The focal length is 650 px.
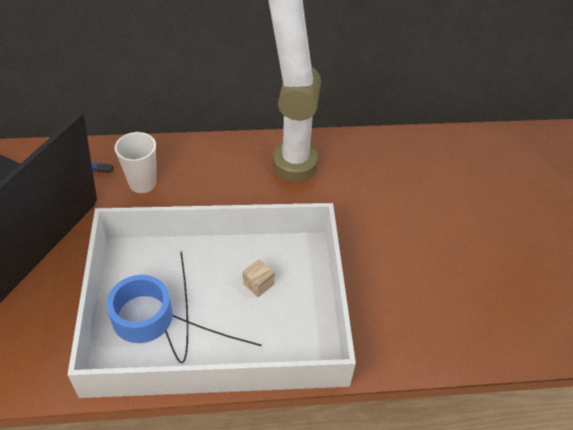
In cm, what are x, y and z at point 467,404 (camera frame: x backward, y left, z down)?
(-177.8, -49.9, 52.1)

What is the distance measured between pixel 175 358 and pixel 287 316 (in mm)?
190

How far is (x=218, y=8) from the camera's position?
135.4cm

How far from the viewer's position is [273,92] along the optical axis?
1.541 m

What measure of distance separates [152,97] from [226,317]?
687 millimetres

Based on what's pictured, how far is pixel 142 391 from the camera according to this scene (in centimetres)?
94.4

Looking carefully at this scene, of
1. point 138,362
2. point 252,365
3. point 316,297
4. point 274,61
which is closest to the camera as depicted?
point 252,365

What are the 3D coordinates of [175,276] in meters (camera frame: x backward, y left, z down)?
(-1.085, 0.187, 0.103)

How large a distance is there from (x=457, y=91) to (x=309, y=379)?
928 millimetres

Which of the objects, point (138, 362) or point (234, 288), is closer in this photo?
point (138, 362)

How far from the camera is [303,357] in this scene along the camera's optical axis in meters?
0.998

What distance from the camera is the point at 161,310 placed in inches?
38.71

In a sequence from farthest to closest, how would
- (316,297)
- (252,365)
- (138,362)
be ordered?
(316,297)
(138,362)
(252,365)

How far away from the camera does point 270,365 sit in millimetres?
909

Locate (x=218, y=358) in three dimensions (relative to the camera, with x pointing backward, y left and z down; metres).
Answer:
(-0.992, 0.105, 0.220)

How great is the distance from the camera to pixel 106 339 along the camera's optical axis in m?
1.005

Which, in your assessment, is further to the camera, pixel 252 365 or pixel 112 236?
pixel 112 236

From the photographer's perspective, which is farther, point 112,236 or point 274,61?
point 274,61

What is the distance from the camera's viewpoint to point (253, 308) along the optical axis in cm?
105.1

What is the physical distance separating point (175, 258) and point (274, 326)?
215 mm

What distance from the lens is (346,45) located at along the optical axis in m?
1.455

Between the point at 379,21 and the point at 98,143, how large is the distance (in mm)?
655

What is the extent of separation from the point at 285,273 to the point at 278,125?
61.9cm
